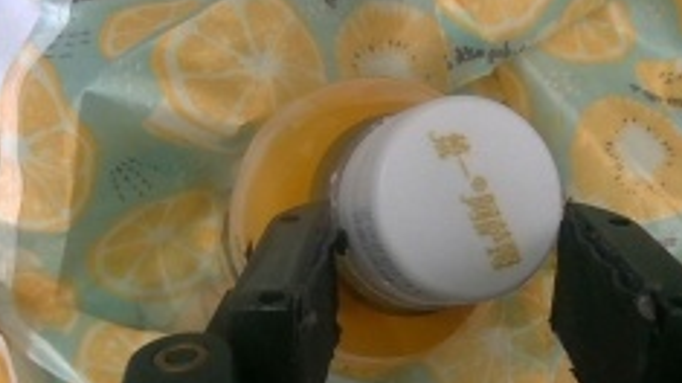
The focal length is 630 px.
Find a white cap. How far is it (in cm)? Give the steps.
Position in the image: (448, 184)
Edge pixels: (433, 102), (463, 303)
Size in pixels = sqrt((463 - 433)^2 + (303 - 102)^2) = 203 px
Physical size ≈ 3.0 cm
Depth = focal length * physical size / size in pixels = 630 * 3.0 / 203 = 9.3 cm
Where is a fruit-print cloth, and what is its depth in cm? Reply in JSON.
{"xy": [538, 1], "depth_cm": 21.0}
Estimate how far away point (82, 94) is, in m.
0.153
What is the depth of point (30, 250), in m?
0.185
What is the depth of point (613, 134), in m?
0.215
